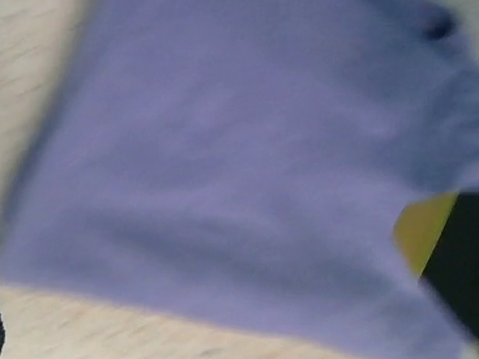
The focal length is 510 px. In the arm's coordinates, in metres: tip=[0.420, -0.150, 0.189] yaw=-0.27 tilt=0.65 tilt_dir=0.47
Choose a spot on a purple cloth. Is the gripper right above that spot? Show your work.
Purple cloth: at (251, 119)
Where the gripper would land: (70, 181)
Gap right in the image ≈ 0.099 m
Gap up in the image ≈ 0.028 m
Image right, in the arm's axes = (cos(yaw), sin(yaw)) = (cos(-0.27), sin(-0.27)) = (0.964, -0.267)
Image up, in the arm's axes = (-sin(yaw), cos(yaw)) = (0.267, 0.964)
Move = gap right · image right + gap up · image up = 0.099 · (0.964, -0.267) + 0.028 · (0.267, 0.964) = (0.103, 0.001) m
New position = tip + move = (0.420, -0.150) + (0.103, 0.001) = (0.523, -0.149) m
Distance to move = √(0.103² + 0.001²) = 0.103 m
Lined up (within 0.02 m)? 0.103 ≥ 0.02, so no
